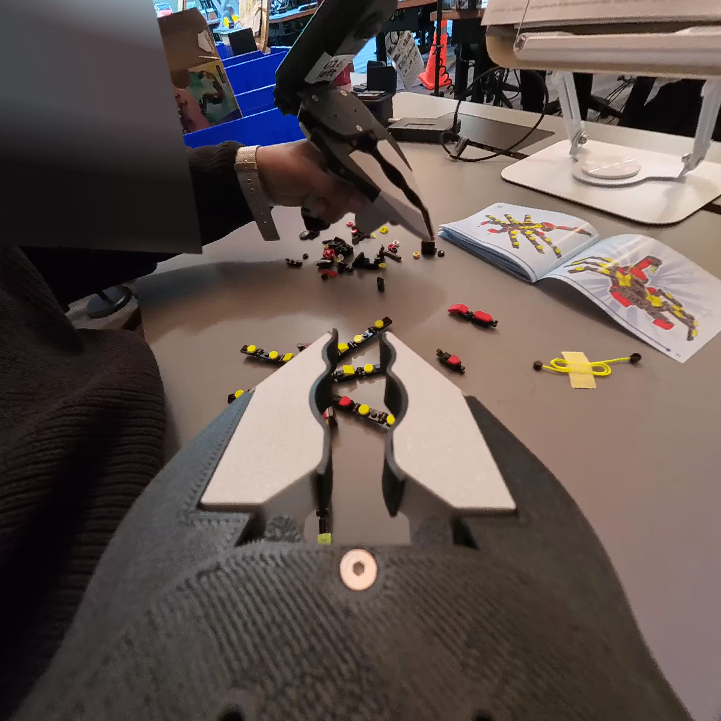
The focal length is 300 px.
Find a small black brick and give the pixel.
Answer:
[428, 248]

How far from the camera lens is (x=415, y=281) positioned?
326 millimetres

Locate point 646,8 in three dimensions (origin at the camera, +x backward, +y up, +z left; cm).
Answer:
(-25.0, 29.0, -23.6)

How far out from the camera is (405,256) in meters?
0.357

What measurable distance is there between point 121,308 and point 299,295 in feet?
5.552

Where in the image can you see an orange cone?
(430, 70)

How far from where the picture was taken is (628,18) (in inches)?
10.20

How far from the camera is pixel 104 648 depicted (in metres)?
0.045

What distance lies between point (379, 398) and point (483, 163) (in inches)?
17.92

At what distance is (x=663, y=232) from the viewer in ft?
1.029

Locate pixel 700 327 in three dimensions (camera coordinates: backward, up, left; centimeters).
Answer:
(-23.7, 2.6, -26.6)

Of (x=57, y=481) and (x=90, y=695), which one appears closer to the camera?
(x=90, y=695)

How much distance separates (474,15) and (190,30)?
1.828m

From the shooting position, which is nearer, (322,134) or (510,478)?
(510,478)

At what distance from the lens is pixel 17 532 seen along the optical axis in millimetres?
138

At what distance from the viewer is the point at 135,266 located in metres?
0.370

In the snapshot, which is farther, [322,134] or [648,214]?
[648,214]

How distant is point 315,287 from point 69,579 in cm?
29.0

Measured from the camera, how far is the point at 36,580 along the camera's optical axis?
0.146m
